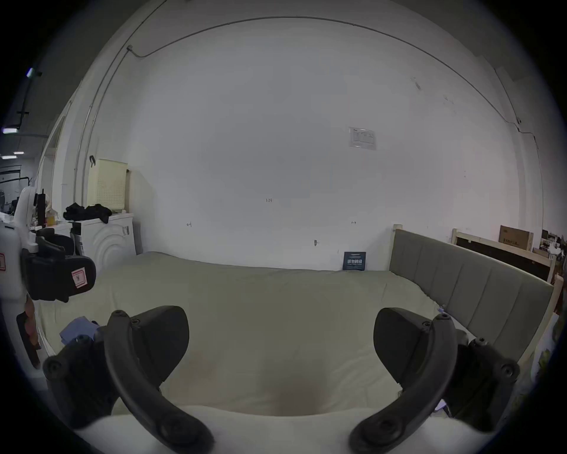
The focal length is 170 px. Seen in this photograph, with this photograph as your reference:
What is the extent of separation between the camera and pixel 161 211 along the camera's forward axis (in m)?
1.195

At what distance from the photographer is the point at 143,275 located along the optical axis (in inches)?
29.69

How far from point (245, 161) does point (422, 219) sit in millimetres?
1488

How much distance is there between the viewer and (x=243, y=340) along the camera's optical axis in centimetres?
45.6

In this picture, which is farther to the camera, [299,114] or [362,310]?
[299,114]

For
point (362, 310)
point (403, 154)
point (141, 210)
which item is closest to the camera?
point (362, 310)

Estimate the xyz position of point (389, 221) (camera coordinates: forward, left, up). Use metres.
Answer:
(1.118, -0.806, 0.042)

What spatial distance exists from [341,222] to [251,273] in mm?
702

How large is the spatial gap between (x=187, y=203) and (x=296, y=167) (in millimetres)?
874

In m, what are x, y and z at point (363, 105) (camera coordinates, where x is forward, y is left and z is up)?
(1.003, -0.637, 0.964)

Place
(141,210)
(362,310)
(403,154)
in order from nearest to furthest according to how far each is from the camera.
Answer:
1. (362,310)
2. (403,154)
3. (141,210)

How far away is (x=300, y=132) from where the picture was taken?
1.068m

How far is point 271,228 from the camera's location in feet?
3.826

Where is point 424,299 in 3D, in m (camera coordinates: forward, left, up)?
(0.568, -0.676, -0.345)

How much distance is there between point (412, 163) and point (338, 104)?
0.764 metres

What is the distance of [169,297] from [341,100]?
167.4cm

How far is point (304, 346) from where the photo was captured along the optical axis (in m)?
0.443

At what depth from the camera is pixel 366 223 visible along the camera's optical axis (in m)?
1.130

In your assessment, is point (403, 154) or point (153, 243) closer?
point (403, 154)

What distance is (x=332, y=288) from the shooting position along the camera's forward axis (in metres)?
0.836

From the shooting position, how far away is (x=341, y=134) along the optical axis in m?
1.054

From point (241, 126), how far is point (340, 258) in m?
1.228

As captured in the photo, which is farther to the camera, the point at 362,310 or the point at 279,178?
the point at 279,178
